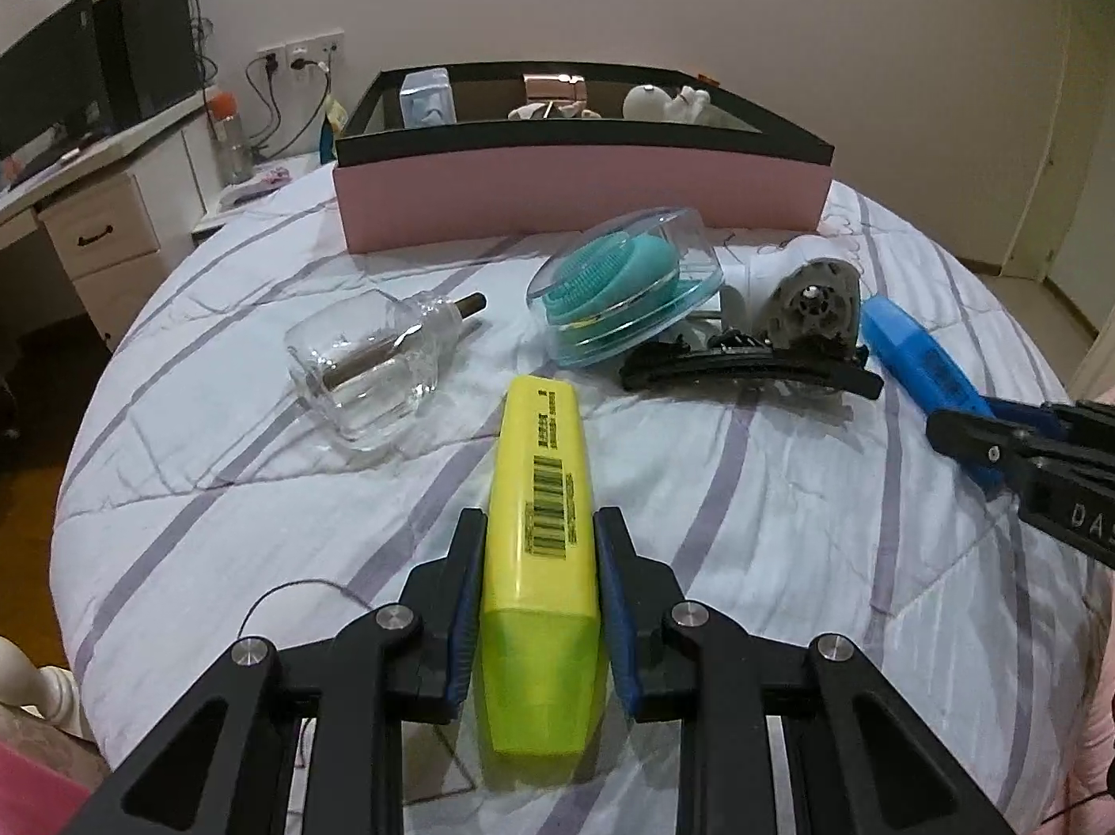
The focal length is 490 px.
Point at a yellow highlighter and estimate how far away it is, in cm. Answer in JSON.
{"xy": [540, 596], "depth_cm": 9.1}
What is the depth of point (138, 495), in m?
0.117
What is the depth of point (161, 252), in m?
0.755
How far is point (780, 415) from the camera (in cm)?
14.9
